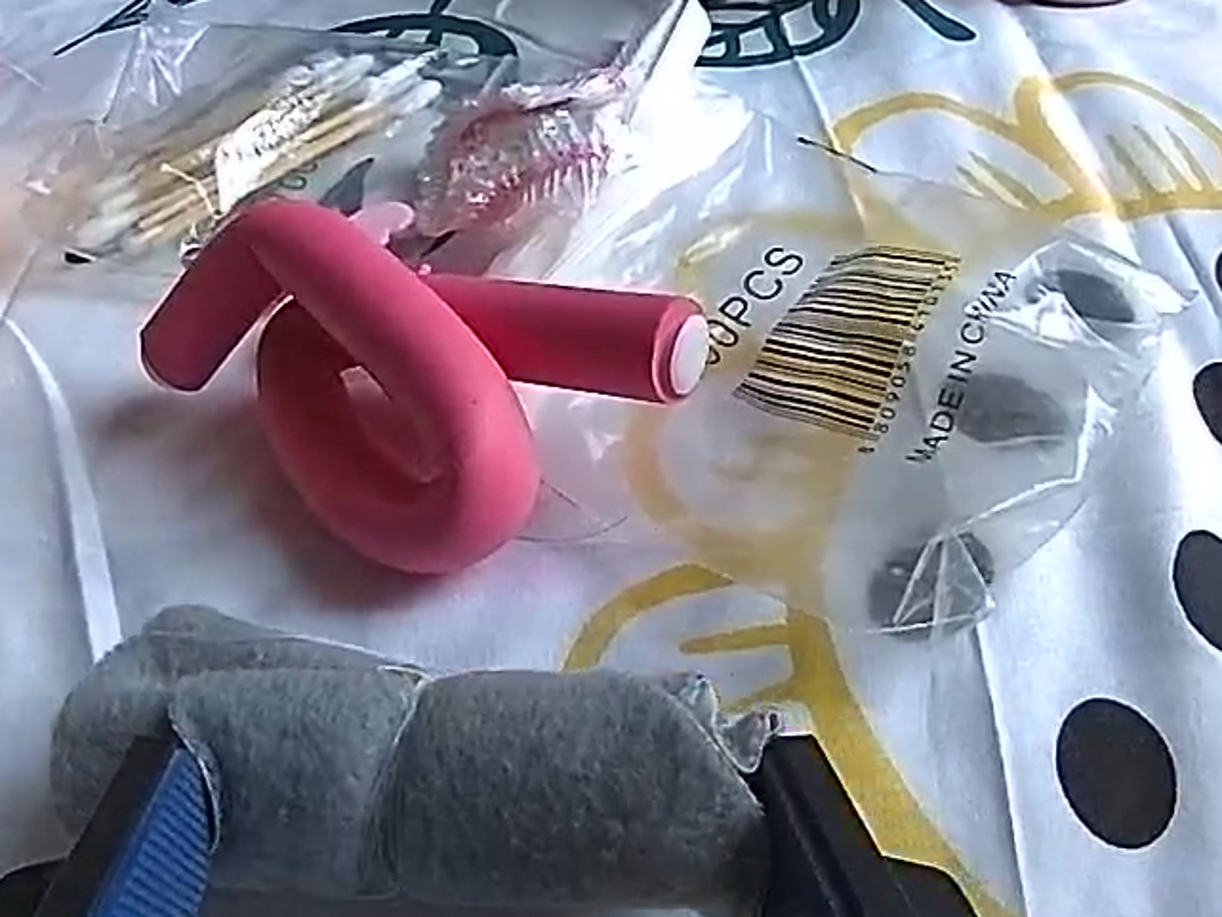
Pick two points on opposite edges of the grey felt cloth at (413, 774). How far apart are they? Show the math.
True size ~ 2.3 cm
Endpoints: (397, 893), (427, 674)
Apparent size = sqrt((427 - 397)**2 + (893 - 674)**2) = 221 px
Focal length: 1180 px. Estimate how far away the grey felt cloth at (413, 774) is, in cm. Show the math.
Depth = focal length * true size / apparent size = 1180 * 2.3 / 221 = 12.3 cm
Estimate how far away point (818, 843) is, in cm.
9.5
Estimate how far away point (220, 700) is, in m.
0.121
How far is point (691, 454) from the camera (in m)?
0.176
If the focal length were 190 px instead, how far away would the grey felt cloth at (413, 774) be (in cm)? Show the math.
Depth = focal length * true size / apparent size = 190 * 2.3 / 221 = 2.0 cm
